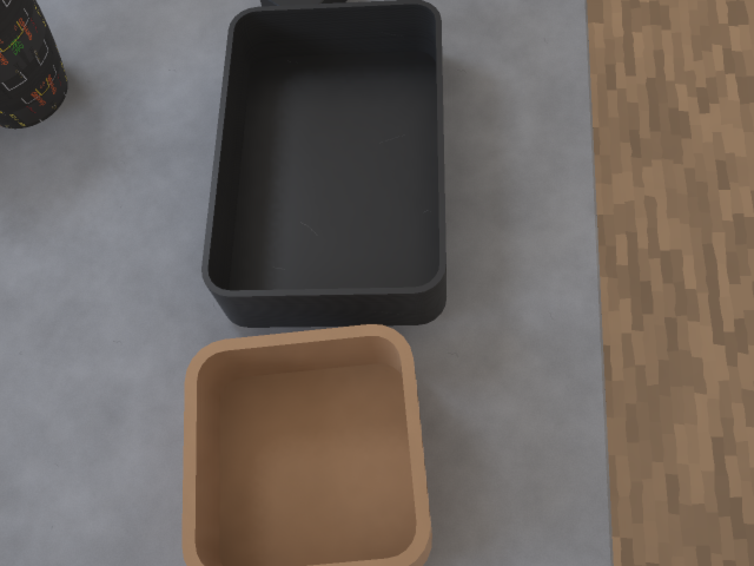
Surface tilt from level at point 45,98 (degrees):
79
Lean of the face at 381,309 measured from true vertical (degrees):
0
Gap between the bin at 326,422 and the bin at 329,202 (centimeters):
2.0
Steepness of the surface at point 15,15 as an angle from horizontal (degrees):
88
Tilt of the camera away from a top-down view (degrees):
24
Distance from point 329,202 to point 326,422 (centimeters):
16.4
